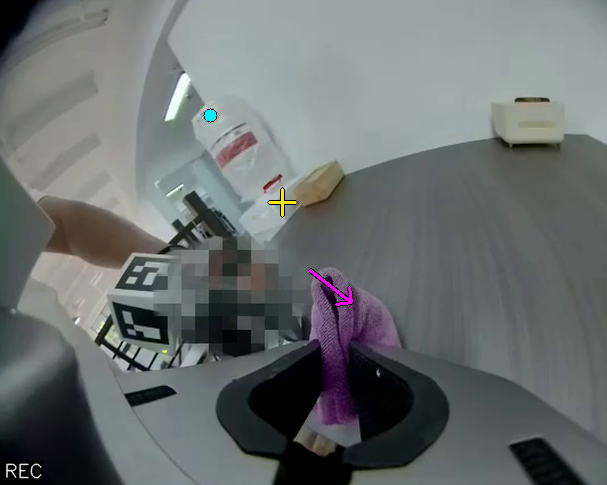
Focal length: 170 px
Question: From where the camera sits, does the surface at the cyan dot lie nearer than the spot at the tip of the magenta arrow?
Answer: No.

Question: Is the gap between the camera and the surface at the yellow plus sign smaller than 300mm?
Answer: No.

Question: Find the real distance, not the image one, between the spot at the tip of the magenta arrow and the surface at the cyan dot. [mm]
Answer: 810

